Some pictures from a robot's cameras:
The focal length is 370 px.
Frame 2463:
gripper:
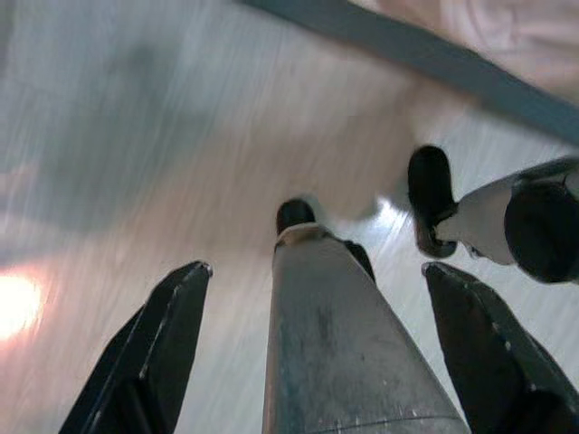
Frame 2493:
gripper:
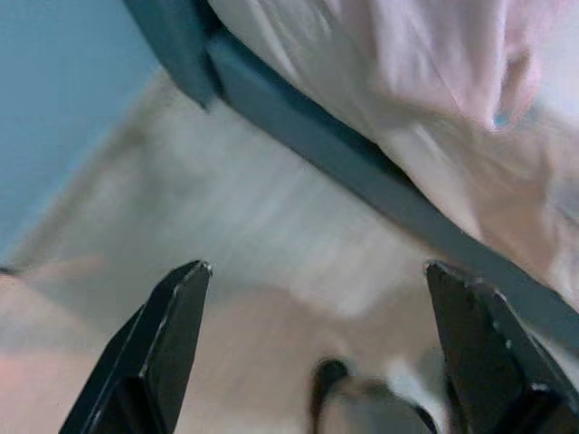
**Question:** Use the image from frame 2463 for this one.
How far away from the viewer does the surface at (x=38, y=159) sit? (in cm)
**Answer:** 60.4 centimeters

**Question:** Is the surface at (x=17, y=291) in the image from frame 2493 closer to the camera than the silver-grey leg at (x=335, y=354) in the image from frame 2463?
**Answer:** no

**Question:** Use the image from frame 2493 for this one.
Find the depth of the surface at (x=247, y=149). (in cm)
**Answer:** 69.9 centimeters

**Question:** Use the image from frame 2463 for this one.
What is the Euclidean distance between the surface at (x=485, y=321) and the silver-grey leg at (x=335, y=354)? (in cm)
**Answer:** 6.4 centimeters

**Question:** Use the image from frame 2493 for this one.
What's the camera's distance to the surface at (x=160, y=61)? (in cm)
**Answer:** 61.7 centimeters

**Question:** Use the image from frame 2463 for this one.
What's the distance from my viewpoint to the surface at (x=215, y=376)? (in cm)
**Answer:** 66.2 centimeters

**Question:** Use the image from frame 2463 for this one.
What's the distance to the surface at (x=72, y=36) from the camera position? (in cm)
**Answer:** 57.9 centimeters

